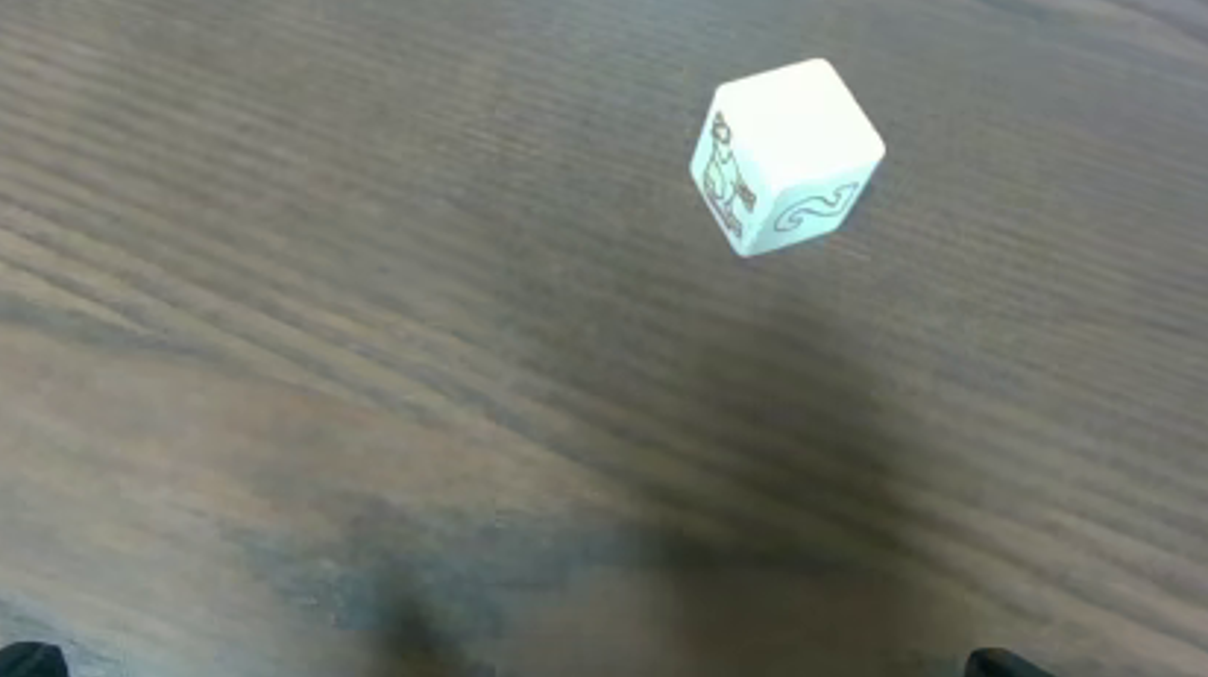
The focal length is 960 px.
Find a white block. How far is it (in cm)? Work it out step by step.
Pixel: (793, 150)
Edges: (705, 194), (862, 115)
Apparent size = sqrt((862 - 705)^2 + (194 - 115)^2) = 176 px
True size ≈ 3.9 cm
Distance = focal length * true size / apparent size = 960 * 3.9 / 176 = 21.3 cm
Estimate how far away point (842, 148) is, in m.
0.209
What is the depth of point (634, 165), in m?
0.241
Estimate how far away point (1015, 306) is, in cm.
22.9
